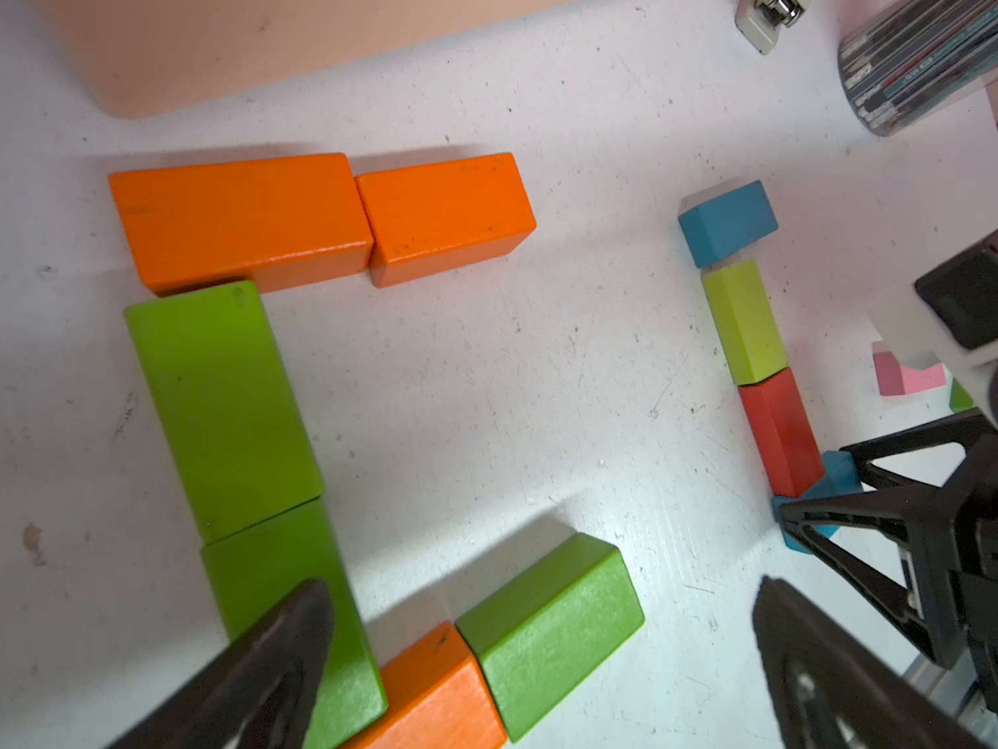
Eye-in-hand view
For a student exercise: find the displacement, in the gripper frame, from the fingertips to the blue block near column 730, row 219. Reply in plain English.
0.103 m right, 0.043 m up and 0.177 m forward to get there.
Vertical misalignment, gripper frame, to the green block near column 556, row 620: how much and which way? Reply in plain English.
Shift 0.052 m down to line up.
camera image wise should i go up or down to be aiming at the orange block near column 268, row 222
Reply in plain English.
Shift up.
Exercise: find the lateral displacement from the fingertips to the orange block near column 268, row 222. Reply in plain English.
0.076 m left, approximately.
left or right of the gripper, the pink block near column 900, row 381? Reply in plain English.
It's right for the pink block near column 900, row 381.
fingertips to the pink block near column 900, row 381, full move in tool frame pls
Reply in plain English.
In gripper coordinates, the offset from the fingertips to the pink block near column 900, row 381 is 0.244 m right, 0.059 m down and 0.193 m forward.
